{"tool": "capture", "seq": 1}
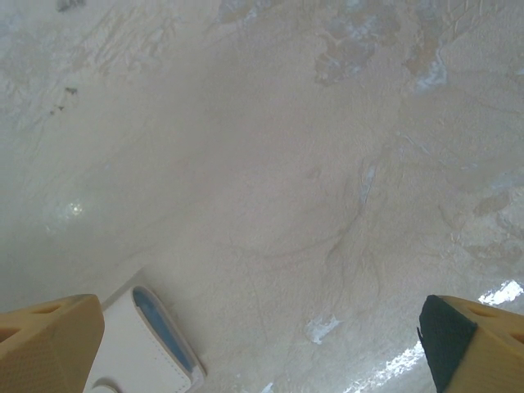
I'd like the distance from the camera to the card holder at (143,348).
about 7.9 in
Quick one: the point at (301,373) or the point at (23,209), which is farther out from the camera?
the point at (23,209)
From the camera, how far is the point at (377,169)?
about 7.5 in
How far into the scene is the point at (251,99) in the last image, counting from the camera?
about 8.4 in
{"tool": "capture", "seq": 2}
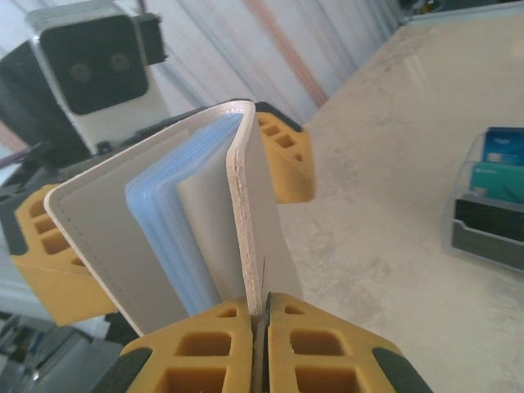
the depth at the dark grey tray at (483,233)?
about 11.9 in
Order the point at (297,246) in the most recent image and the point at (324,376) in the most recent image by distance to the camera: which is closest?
the point at (324,376) in the most recent image
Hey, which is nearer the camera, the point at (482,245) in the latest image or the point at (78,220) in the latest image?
the point at (78,220) in the latest image
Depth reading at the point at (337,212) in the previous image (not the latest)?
about 7.7 in
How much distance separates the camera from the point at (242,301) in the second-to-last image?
about 8.2 in
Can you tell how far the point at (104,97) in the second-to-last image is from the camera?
about 9.7 in
